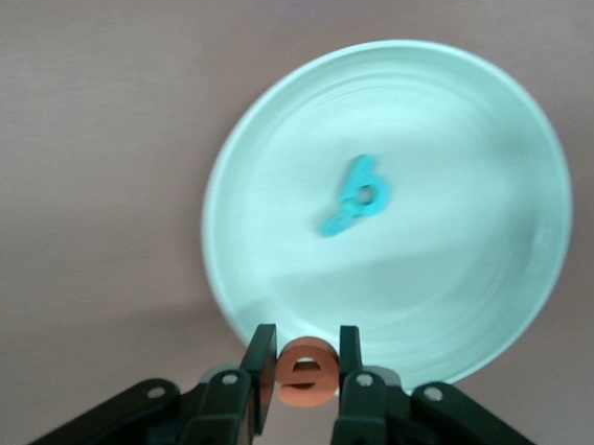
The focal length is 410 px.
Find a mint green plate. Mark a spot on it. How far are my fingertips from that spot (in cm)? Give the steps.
Where the fingertips would meet: at (309, 350), depth ≈ 16.4 cm
Mint green plate: at (441, 277), depth ≈ 24.8 cm
Forward = object depth - fingertip depth = 24.8 - 16.4 = 8.4 cm
Right of the fingertips ≈ 7.5 cm
Down from the fingertips ≈ -1.4 cm
Straight-line distance = √(forward² + right² + down²) = √(8.4² + 7.5² + (-1.4)²) = 11.3 cm
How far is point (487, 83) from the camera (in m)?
0.21
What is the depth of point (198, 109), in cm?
21.6
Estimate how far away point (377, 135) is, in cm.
22.5
